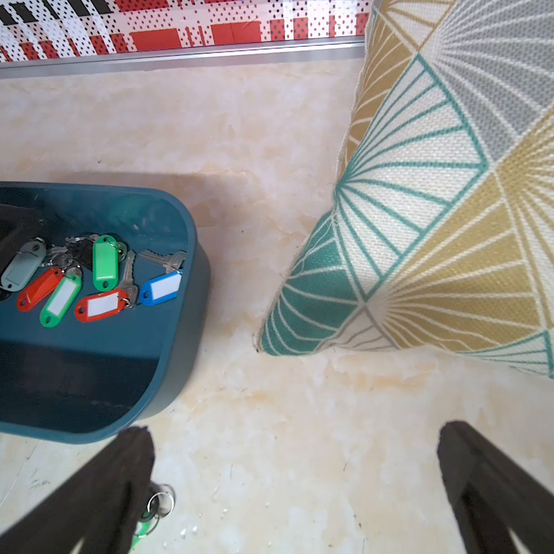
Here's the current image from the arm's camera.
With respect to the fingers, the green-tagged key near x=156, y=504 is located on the left.
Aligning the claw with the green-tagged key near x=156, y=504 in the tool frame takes 9.7 cm to the left and 14.7 cm down.
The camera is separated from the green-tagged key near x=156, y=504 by 22.0 cm.
